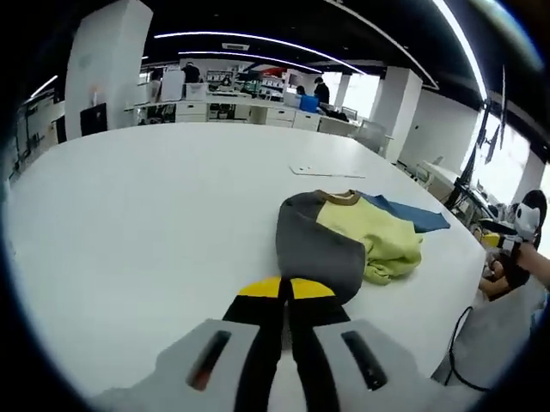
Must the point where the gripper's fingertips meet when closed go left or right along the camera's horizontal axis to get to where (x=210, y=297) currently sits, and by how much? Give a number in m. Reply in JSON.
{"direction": "left", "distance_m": 0.086}

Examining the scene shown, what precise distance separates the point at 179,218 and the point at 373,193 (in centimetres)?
52.8

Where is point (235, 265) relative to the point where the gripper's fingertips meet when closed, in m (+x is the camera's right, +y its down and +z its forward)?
(-0.064, 0.039, 0.110)

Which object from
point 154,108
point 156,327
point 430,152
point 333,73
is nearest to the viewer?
point 156,327

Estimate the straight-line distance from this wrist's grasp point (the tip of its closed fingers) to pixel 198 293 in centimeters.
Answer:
13.5

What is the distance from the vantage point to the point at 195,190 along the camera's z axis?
35.7cm

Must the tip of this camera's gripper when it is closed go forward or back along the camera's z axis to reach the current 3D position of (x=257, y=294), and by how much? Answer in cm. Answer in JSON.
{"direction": "back", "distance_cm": 3.1}

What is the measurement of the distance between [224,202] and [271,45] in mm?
6355

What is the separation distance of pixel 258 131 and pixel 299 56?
6463 mm

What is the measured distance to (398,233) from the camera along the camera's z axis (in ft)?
0.94

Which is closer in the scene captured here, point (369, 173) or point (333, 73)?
point (369, 173)

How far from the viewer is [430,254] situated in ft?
1.07

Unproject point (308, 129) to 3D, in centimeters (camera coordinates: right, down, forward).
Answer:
(36.9, -104.0, 244.5)

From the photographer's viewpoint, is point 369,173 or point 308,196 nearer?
point 308,196

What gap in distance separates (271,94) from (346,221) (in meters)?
5.84

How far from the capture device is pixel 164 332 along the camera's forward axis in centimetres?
12.9

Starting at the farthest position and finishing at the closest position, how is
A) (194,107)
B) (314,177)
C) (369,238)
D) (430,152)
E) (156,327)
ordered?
(430,152) → (194,107) → (314,177) → (369,238) → (156,327)

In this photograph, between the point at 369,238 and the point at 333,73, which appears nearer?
the point at 369,238

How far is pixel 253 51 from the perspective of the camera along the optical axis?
4643 millimetres

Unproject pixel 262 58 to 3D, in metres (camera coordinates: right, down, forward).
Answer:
(-0.769, -5.299, 5.160)

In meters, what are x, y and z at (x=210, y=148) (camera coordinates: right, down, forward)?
(-0.246, -0.180, 0.558)

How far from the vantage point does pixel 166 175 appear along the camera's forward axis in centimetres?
37.7

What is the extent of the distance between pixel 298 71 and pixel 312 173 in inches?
289.82

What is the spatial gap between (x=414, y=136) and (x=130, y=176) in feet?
18.57

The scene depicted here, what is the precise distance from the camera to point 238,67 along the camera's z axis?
5.26 metres

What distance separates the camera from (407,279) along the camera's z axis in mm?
258

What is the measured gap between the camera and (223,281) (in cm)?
21.1
